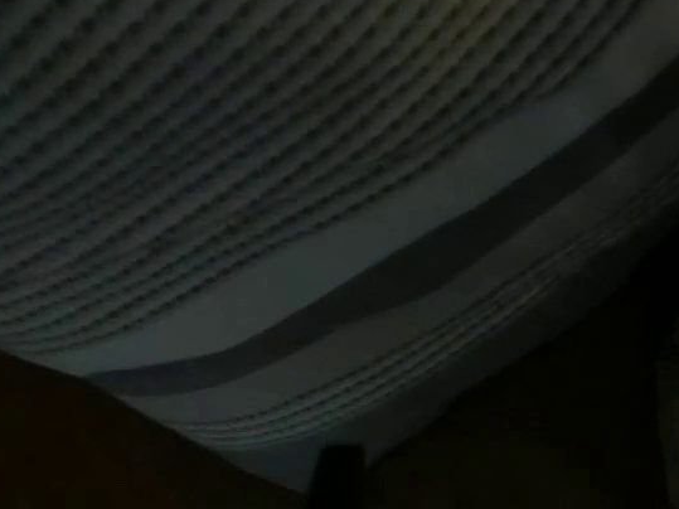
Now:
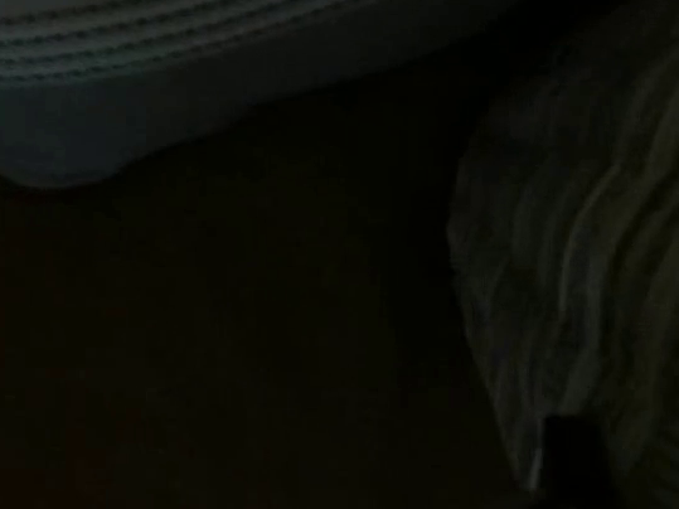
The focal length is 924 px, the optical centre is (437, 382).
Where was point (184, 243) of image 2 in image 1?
[438, 492]
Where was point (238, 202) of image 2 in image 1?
[471, 449]
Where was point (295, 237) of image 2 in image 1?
[524, 464]
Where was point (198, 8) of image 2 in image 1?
[396, 364]
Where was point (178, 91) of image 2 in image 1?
[399, 412]
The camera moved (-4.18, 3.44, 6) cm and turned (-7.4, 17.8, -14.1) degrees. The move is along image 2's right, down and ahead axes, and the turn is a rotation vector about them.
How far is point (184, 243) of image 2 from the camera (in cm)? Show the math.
Same point in image 1: (438, 492)
Lens distortion: small
Corrected for the turn = (438, 492) rotated by (7.4, -17.8, 14.1) degrees = (131, 335)
Shift in y = 335 - 243 = 92 px
Pixels from centre = 335 - 382 = -47 px
Depth = (focal length * move down - pixels from centre * move ahead) / shift = (924 * 3.44 - (-47) * 6) / 92 = (3178.56 - (-282)) / 92 = 3460.56 / 92 = 37.6 cm
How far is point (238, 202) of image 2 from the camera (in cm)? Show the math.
Same point in image 1: (471, 449)
Lens distortion: small
Corrected for the turn = (471, 449) rotated by (7.4, -17.8, 14.1) degrees = (177, 300)
Shift in y = 300 - 202 = 98 px
Pixels from centre = 300 - 382 = -82 px
Depth = (focal length * move down - pixels from centre * move ahead) / shift = (924 * 3.44 - (-82) * 6) / 98 = (3178.56 - (-492)) / 98 = 3670.56 / 98 = 37.5 cm
